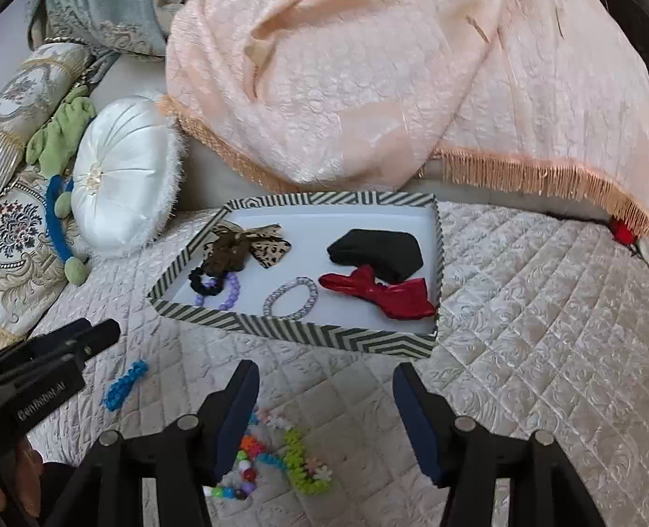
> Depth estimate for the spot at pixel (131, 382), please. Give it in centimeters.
24.4 centimeters.
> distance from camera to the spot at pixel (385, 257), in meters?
0.278 meters.
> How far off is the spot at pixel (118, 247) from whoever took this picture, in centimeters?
47.6 centimeters.
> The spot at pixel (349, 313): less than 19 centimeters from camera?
No.
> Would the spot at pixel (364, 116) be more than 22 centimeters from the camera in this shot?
Yes.
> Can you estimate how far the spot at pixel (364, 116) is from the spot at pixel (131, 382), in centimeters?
45.1 centimeters.
